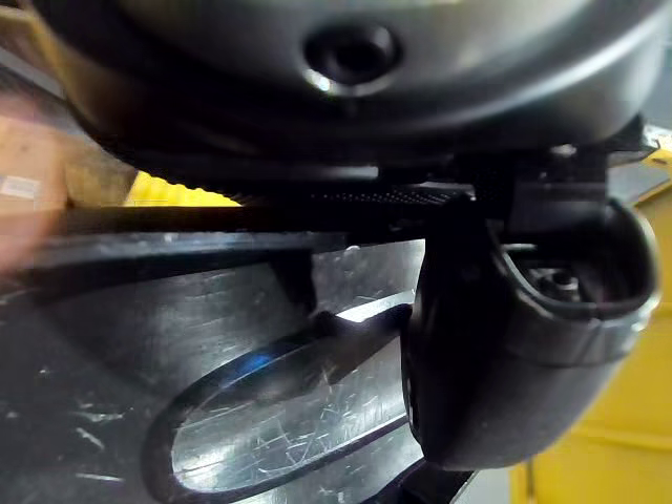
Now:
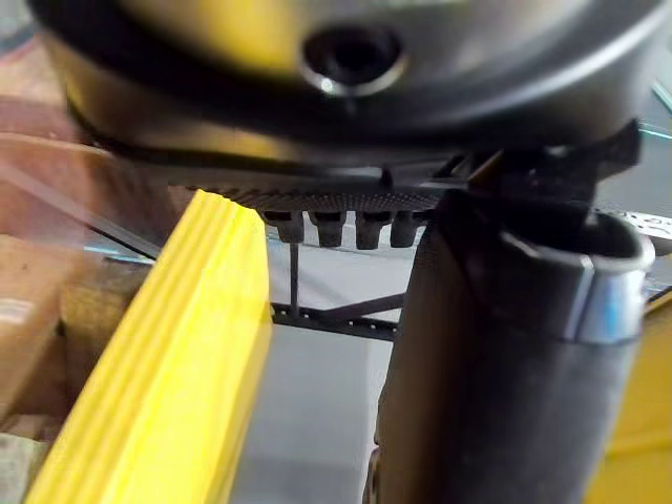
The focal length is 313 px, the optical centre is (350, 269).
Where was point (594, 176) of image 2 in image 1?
on the gripper
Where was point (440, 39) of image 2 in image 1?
on the gripper
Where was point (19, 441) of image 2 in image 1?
hidden
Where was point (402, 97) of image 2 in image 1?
on the gripper
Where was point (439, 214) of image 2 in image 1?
on the gripper
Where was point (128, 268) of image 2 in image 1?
hidden
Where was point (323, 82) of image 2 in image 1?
moved
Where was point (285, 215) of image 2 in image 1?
on the gripper
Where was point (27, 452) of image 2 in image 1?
hidden
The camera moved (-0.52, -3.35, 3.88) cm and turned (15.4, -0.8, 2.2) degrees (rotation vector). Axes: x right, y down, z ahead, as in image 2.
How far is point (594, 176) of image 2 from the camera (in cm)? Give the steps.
Same point in image 1: it moves with the camera, so can't triangulate
Estimated depth ≈ 5.2 cm
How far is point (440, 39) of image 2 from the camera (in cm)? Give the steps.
Same point in image 1: it moves with the camera, so can't triangulate
Estimated depth ≈ 3.7 cm
